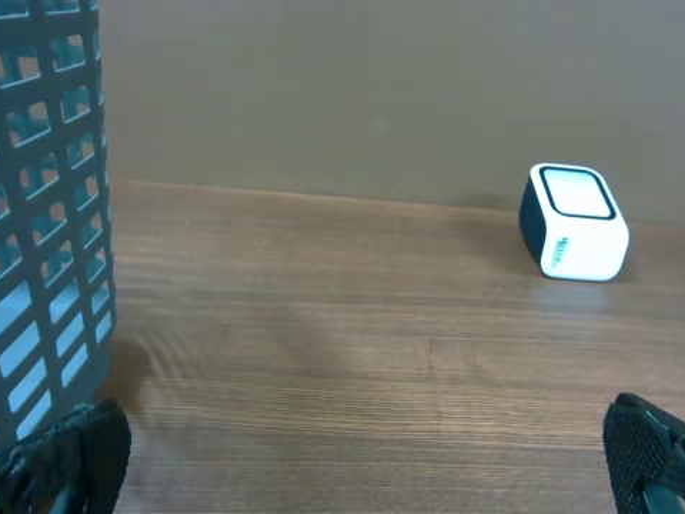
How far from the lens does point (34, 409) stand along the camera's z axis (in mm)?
232

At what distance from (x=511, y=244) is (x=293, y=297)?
0.28m

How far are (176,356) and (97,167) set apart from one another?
0.505 ft

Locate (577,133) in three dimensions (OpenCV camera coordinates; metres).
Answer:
(0.297, -0.156, 0.566)

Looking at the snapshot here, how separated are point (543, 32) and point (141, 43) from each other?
1.489 ft

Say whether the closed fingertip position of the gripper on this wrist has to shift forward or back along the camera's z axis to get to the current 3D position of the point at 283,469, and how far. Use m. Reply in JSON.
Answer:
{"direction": "forward", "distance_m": 0.181}

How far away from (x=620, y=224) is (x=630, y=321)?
0.10 m

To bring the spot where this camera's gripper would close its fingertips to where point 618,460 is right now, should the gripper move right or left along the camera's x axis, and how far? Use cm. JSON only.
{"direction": "right", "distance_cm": 4.8}

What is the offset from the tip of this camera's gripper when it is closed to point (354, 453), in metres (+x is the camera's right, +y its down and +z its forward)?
(0.003, 0.088, 0.192)

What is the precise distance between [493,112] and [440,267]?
218 mm

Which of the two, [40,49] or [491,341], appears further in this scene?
[491,341]

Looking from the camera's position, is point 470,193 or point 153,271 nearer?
point 153,271

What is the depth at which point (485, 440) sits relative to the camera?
0.985ft

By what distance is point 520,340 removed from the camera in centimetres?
39.0

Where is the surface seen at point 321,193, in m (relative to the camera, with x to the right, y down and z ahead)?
(-0.027, -0.085, 0.625)

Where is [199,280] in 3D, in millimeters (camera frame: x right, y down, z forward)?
(-132, 22, 437)

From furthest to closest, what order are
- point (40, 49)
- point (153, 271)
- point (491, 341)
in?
1. point (153, 271)
2. point (491, 341)
3. point (40, 49)

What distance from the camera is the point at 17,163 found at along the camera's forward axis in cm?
19.1

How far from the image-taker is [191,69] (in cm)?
54.8

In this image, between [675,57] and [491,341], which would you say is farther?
[675,57]

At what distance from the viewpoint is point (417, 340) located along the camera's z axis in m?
0.38

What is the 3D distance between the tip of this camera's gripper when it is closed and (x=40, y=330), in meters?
0.19

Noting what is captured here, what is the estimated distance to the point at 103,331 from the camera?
11.57 inches

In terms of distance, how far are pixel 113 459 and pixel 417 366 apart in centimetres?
28.9

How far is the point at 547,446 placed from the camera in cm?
29.8

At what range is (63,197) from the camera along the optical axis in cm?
22.8

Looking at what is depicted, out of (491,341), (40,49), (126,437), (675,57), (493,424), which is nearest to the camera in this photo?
(126,437)
